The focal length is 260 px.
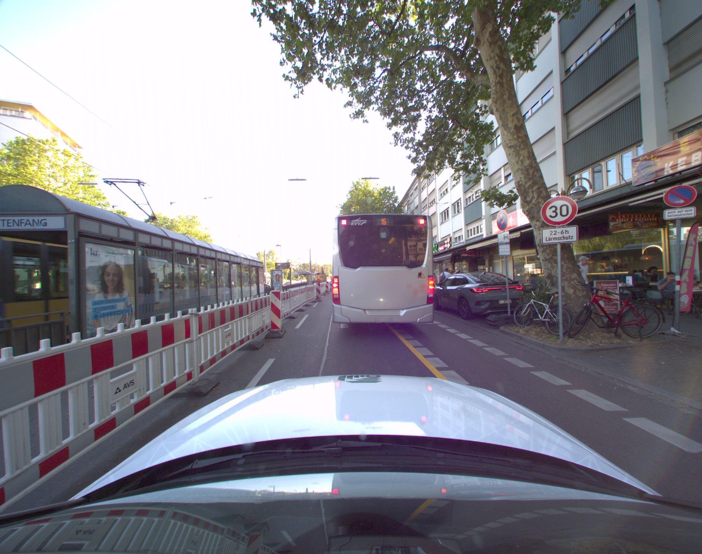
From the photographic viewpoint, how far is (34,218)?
455 centimetres

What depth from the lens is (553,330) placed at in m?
5.72

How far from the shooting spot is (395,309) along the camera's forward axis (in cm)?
639

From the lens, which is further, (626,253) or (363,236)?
(626,253)

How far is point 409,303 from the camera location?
20.9 feet

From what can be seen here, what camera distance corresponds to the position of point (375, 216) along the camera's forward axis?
644cm

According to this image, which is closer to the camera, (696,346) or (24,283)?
(696,346)

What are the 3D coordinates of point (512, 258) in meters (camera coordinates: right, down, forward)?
(9.95, -1.05, 16.76)

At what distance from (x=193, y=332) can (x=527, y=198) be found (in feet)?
23.5

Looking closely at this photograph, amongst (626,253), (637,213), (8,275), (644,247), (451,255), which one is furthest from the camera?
(451,255)

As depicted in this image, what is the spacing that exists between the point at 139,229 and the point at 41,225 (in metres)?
1.71

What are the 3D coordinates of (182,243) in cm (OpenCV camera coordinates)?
(-517, -95, 784)

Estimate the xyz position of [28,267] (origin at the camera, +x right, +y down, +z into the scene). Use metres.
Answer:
(-8.13, -0.20, 6.52)

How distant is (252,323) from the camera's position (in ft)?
19.6

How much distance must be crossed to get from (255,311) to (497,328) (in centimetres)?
650

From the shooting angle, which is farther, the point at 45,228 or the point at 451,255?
the point at 451,255

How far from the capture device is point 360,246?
6.34 m

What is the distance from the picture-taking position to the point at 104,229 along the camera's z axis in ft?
16.9

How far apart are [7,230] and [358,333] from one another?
6.66m

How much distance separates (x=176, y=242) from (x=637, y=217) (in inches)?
561

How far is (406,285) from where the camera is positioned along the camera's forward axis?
636cm

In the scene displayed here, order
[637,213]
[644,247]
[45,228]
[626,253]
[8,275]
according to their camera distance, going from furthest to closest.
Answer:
[626,253], [644,247], [637,213], [8,275], [45,228]

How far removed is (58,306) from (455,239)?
26.7 m
